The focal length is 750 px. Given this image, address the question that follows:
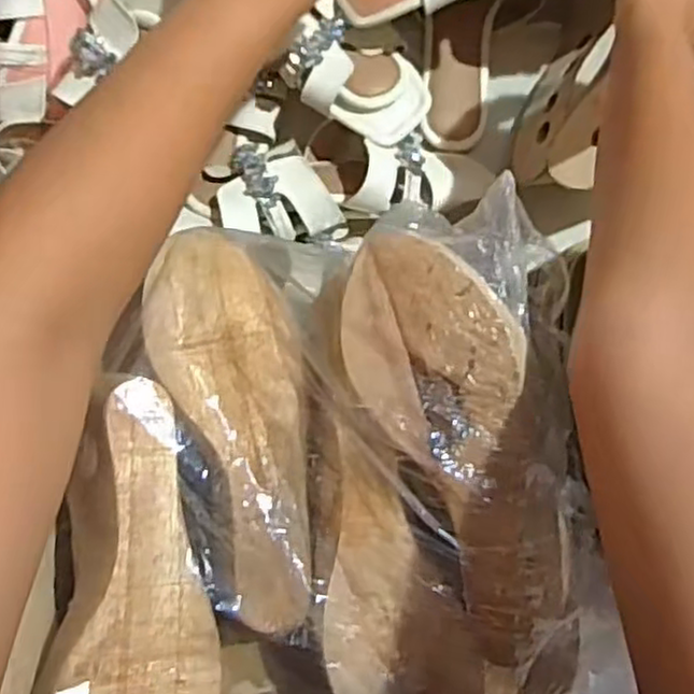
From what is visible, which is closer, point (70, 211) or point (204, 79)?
point (70, 211)

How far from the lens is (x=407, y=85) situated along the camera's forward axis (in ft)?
1.86

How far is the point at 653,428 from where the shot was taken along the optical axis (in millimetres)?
250

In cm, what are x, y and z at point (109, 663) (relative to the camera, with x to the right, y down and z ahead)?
(-10.3, 13.7, 31.1)

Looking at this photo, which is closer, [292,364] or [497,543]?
[497,543]

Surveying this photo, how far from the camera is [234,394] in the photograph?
0.37 m

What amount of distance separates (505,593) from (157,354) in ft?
0.66

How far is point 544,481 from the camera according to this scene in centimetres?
34.5

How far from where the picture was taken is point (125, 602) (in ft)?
1.05

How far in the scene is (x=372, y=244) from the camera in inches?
13.67

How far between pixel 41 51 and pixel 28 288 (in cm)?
31.5

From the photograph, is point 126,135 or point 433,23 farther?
point 433,23

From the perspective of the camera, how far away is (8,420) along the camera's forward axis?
0.25 m

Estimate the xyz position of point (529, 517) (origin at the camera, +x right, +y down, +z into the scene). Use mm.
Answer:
(84, 78, 338)

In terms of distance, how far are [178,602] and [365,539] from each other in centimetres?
9.5

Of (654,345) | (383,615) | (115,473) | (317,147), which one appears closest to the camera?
(654,345)

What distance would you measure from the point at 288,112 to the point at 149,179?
327 mm

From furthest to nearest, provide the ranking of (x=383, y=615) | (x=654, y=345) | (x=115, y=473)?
(x=383, y=615)
(x=115, y=473)
(x=654, y=345)

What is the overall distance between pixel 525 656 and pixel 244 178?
35.4 centimetres

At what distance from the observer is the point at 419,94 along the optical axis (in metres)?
0.57

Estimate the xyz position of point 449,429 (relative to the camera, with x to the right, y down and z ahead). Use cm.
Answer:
(4.6, 3.7, 33.3)

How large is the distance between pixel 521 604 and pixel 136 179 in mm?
244

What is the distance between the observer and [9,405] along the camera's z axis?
0.831 feet
